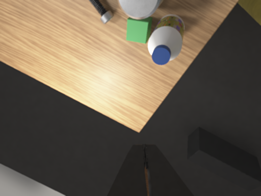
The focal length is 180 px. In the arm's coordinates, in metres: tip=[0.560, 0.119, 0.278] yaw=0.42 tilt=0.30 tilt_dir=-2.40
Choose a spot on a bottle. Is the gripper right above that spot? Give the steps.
Bottle: at (166, 39)
Where the gripper would land: (173, 39)
Error right in the picture ≈ -0.009 m
Error up in the picture ≈ 0.001 m
Picture right, in the arm's axes = (cos(yaw), sin(yaw)) = (cos(0.42), sin(0.42)) = (0.913, 0.408)
Picture up, in the arm's axes = (-sin(yaw), cos(yaw)) = (-0.408, 0.913)
Move = error right × picture right + error up × picture up = -0.009 × (0.913, 0.408) + 0.001 × (-0.408, 0.913) = (-0.009, -0.003) m
Target = tip + move = (0.560, 0.119) + (-0.009, -0.003) = (0.551, 0.116) m
Length of the move = √((-0.009)² + (-0.003)²) = 0.009 m
Lined up (within 0.02 m)? 0.009 < 0.02, so yes
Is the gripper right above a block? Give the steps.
Block: at (138, 29)
Where the gripper would land: (173, 39)
Error right in the picture ≈ -0.076 m
Error up in the picture ≈ -0.012 m (as if seen from straight overhead; perspective puts the point's pixel above the landing spot)
Picture right, in the arm's axes = (cos(yaw), sin(yaw)) = (cos(0.42), sin(0.42)) = (0.913, 0.408)
Picture up, in the arm's axes = (-sin(yaw), cos(yaw)) = (-0.408, 0.913)
Move = error right × picture right + error up × picture up = -0.076 × (0.913, 0.408) + (-0.012) × (-0.408, 0.913) = (-0.064, -0.042) m
Target = tip + move = (0.560, 0.119) + (-0.064, -0.042) = (0.496, 0.077) m
Length of the move = √((-0.064)² + (-0.042)²) = 0.077 m
Lined up (within 0.02 m)? 0.077 ≥ 0.02, so no
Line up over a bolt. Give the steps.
Bolt: at (102, 11)
Where the gripper would land: (173, 39)
Error right in the picture ≈ -0.168 m
Error up in the picture ≈ 0.015 m
Picture right, in the arm's axes = (cos(yaw), sin(yaw)) = (cos(0.42), sin(0.42)) = (0.913, 0.408)
Picture up, in the arm's axes = (-sin(yaw), cos(yaw)) = (-0.408, 0.913)
Move = error right × picture right + error up × picture up = -0.168 × (0.913, 0.408) + 0.015 × (-0.408, 0.913) = (-0.160, -0.055) m
Target = tip + move = (0.560, 0.119) + (-0.160, -0.055) = (0.400, 0.064) m
Length of the move = √((-0.160)² + (-0.055)²) = 0.169 m
Lined up to begin with (within 0.02 m)? 0.169 ≥ 0.02, so no
